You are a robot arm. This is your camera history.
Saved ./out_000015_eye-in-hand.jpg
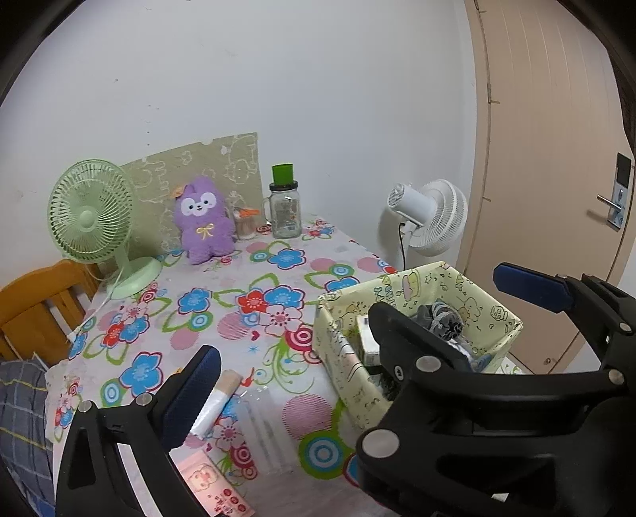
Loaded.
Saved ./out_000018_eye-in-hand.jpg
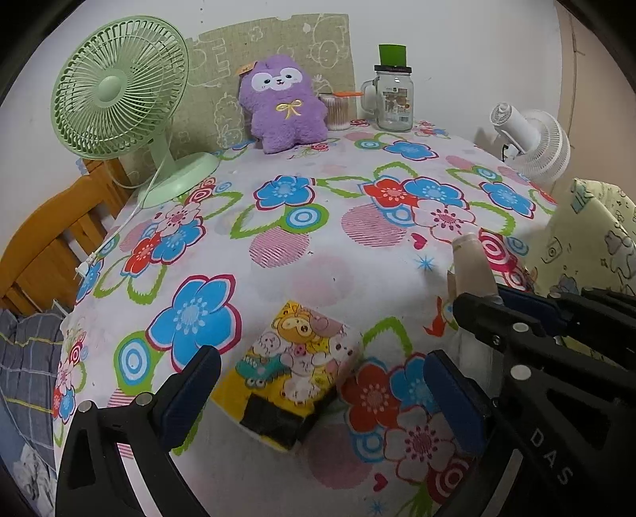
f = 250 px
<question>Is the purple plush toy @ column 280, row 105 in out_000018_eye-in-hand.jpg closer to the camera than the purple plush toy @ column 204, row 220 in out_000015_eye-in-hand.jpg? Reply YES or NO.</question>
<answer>YES</answer>
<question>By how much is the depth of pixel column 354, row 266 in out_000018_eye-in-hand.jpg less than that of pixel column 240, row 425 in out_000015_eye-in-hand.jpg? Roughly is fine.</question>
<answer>4 cm</answer>
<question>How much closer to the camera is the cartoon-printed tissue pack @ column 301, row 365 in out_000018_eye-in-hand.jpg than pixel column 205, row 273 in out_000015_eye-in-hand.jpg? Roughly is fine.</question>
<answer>39 cm</answer>
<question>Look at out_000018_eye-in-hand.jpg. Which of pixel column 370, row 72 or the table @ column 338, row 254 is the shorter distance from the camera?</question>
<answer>the table @ column 338, row 254</answer>
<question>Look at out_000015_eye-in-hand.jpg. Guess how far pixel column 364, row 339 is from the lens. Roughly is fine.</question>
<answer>~23 cm</answer>
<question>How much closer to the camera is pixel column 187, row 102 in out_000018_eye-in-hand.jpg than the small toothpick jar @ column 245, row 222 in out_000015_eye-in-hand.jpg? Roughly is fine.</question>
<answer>26 cm</answer>
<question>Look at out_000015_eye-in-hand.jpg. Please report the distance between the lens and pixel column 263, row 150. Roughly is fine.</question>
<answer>~61 cm</answer>
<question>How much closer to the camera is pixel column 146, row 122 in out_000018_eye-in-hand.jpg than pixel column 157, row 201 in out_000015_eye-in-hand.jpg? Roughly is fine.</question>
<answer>32 cm</answer>
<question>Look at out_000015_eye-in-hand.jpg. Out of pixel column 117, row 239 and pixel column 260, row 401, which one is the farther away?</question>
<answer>pixel column 117, row 239</answer>
